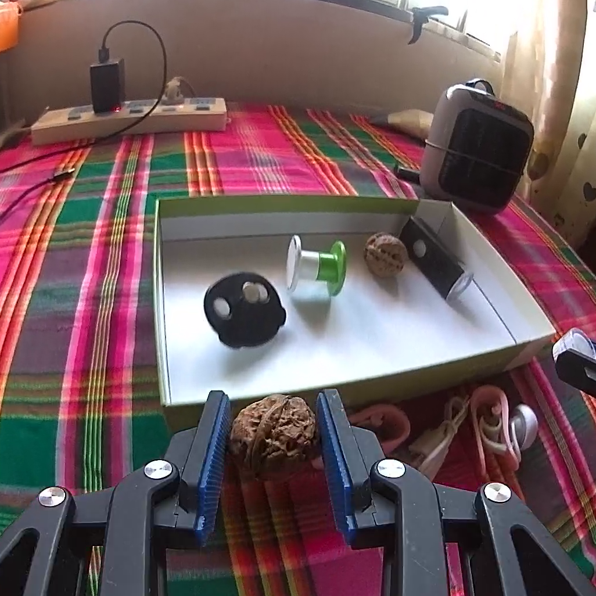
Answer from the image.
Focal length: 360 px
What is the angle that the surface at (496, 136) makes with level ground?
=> ~83°
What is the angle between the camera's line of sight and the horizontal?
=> ~45°
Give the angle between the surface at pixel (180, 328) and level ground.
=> ~3°
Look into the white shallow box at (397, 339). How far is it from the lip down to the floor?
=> ~3.3 cm
